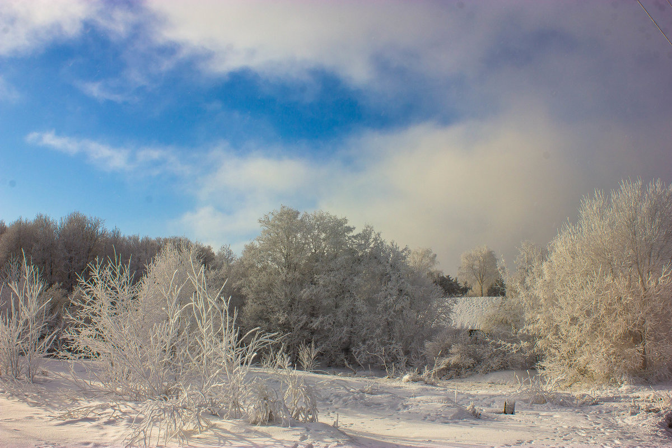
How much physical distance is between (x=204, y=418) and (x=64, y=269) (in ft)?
84.6

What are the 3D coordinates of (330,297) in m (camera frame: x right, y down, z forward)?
(-0.32, 4.00, 21.23)

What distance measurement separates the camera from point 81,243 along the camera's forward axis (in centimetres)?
2603

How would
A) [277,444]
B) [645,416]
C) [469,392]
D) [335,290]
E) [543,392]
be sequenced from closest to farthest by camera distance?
[277,444] → [645,416] → [543,392] → [469,392] → [335,290]

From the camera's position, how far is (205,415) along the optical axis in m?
4.76

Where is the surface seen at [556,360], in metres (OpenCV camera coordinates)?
(6.42, 3.97, 11.41)

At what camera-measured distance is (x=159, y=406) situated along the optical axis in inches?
159

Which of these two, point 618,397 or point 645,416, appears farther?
point 618,397

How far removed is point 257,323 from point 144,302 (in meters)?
15.4

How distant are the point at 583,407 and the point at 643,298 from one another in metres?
4.04

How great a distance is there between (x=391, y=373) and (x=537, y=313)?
567cm

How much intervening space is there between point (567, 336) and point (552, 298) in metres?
1.53

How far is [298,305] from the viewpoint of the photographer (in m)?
21.3

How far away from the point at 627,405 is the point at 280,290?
16348mm

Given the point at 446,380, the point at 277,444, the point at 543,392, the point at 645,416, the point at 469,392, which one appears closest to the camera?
the point at 277,444

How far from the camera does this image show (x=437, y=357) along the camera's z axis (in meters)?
15.8

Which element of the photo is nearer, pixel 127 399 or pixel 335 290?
pixel 127 399

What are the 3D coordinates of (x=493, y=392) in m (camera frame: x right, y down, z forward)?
(3.95, 4.23, 9.84)

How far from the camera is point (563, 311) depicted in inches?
428

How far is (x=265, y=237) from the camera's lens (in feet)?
74.0

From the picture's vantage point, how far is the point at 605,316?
32.1ft

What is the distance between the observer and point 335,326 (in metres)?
20.6

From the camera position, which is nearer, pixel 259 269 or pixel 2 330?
pixel 2 330
